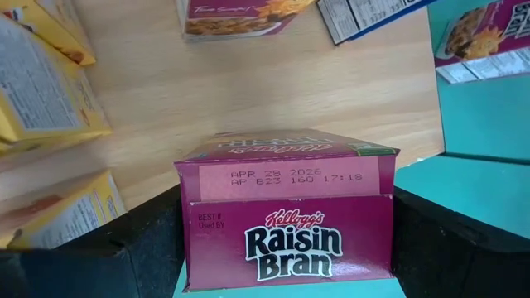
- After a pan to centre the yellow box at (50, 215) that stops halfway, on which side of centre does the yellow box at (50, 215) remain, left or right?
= left
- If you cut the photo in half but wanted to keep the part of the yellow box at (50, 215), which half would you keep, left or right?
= left
